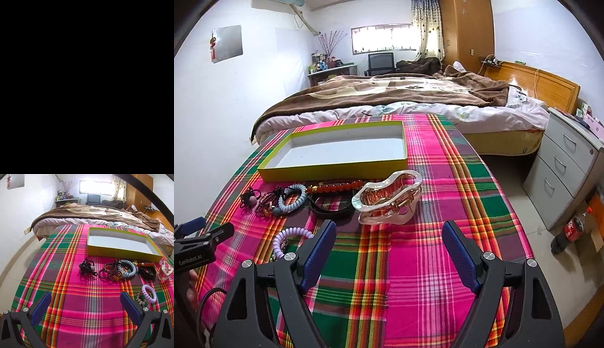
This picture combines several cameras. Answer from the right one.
What depth would a depth sensor at the camera report for the bed @ [389, 91]? A rough figure will do. Reply in plain English.
Answer: In this image, the depth of the bed @ [389, 91] is roughly 92 cm.
What depth would a depth sensor at the camera report for the spot at pixel [454, 112]? A rough figure will do. Reply in plain English.
Answer: In this image, the depth of the spot at pixel [454, 112] is roughly 67 cm.
What depth would a depth sensor at the camera report for the spot at pixel [313, 72]? A rough figure will do. Reply in plain English.
Answer: In this image, the depth of the spot at pixel [313, 72] is roughly 208 cm.
What depth would a depth sensor at the camera report for the spot at pixel [356, 58]? A rough figure will do. Reply in plain English.
Answer: In this image, the depth of the spot at pixel [356, 58] is roughly 226 cm.
What depth would a depth sensor at the camera report for the spot at pixel [316, 75]? A rough figure will do. Reply in plain English.
Answer: In this image, the depth of the spot at pixel [316, 75] is roughly 217 cm.
